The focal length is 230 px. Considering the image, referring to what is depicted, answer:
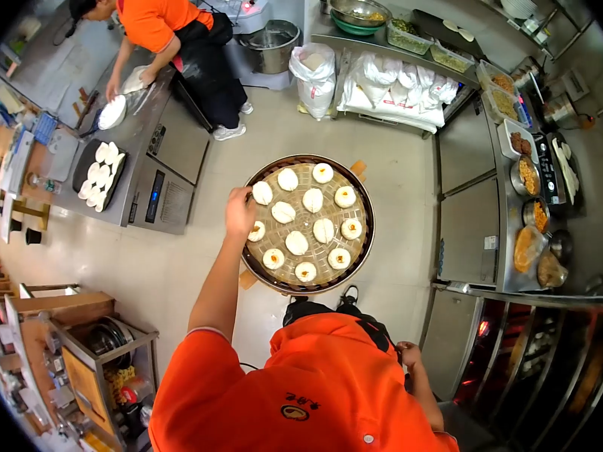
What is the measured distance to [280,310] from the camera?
57.49 inches

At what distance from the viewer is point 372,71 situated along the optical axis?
1.059 metres

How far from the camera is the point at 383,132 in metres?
1.604

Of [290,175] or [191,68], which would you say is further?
[191,68]

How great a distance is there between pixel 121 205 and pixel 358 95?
145.5 cm

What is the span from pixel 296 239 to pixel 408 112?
1196 mm

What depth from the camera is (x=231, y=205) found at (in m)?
0.585

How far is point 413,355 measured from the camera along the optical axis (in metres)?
0.562

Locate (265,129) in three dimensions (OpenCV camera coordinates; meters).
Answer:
(-0.272, -0.727, 1.640)

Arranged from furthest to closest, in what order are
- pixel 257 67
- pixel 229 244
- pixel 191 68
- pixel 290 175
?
pixel 257 67 → pixel 191 68 → pixel 290 175 → pixel 229 244

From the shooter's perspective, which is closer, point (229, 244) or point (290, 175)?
point (229, 244)

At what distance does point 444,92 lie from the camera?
997mm

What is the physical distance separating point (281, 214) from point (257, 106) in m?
1.383

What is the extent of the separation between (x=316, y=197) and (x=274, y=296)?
95.2cm

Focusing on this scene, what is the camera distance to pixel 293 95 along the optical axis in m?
1.665

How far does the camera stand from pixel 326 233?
2.213 ft

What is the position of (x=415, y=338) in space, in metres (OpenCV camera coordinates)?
(0.824, 0.833, 1.405)

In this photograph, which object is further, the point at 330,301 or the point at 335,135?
the point at 335,135

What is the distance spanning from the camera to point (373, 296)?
1.426m

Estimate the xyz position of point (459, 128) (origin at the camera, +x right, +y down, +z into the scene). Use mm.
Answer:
(1068, -655, 1203)

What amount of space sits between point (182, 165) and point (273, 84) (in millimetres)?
996

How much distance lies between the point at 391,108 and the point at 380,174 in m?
0.476

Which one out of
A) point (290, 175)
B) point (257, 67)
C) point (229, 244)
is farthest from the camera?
point (257, 67)
